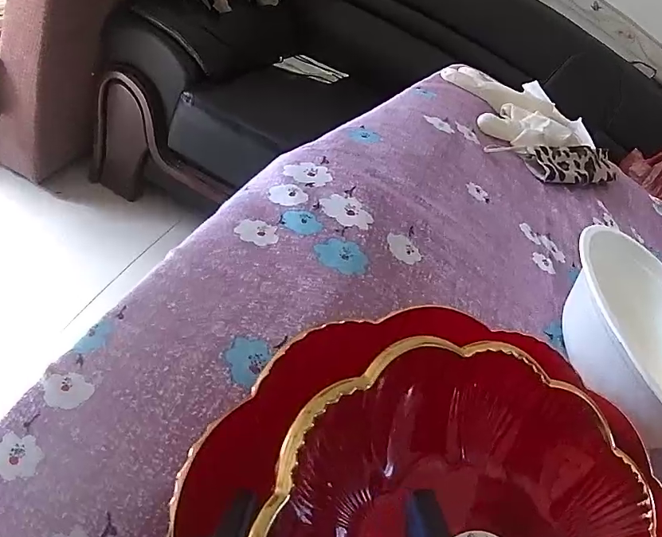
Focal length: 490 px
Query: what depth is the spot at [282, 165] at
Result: 279 mm
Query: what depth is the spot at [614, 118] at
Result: 1204 mm
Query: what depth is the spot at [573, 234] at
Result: 380 mm
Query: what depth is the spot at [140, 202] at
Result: 1307 mm
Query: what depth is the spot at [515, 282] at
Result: 286 mm
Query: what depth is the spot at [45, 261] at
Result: 1075 mm
